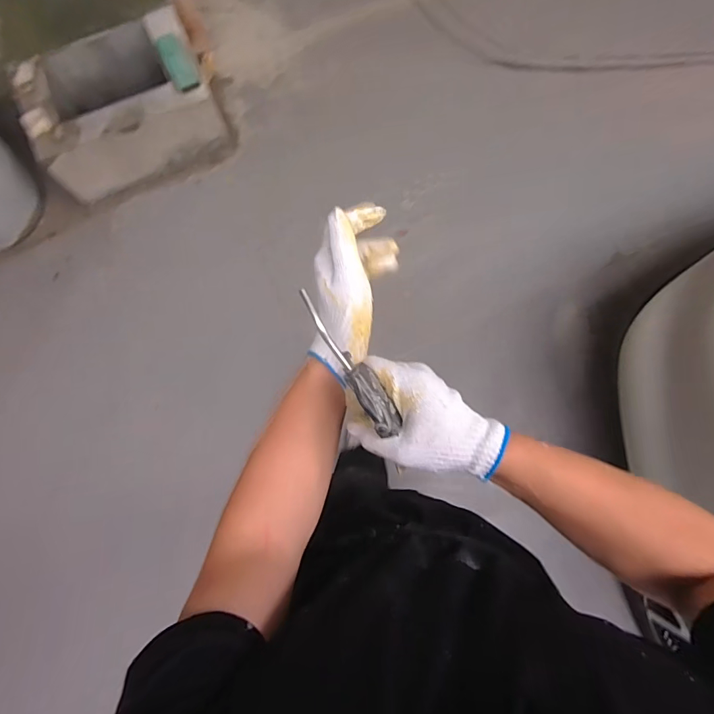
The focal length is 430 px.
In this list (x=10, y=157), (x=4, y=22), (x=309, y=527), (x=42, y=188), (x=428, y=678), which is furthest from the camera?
(x=42, y=188)

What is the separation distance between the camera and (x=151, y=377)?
167.1cm

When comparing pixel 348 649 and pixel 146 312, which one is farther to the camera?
pixel 146 312

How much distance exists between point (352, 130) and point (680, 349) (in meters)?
1.453

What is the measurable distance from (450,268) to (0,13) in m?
1.600

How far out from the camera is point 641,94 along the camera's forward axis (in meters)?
1.821

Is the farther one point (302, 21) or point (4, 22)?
point (302, 21)

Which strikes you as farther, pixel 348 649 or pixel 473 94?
pixel 473 94

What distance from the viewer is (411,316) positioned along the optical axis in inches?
66.05

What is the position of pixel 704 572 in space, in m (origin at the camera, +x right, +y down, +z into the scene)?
(0.255, 0.159, 0.320)

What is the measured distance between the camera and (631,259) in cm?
144.6

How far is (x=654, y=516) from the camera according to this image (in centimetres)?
34.6

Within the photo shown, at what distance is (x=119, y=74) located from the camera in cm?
157.9

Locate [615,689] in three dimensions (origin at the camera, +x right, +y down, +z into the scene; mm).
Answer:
(128, 165, 215)

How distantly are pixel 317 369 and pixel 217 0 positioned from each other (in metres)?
2.047

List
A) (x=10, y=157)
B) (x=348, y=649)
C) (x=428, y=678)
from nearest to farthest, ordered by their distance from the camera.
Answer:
1. (x=428, y=678)
2. (x=348, y=649)
3. (x=10, y=157)

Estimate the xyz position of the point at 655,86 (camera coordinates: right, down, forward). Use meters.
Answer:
(1.209, -1.098, 1.805)

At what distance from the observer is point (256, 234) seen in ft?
5.728

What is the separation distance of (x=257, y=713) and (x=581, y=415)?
1.457 metres

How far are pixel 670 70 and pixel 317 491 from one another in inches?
89.57

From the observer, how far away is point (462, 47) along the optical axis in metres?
1.719

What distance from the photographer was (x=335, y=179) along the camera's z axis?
184.1 cm

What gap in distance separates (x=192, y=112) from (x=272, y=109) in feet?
1.088
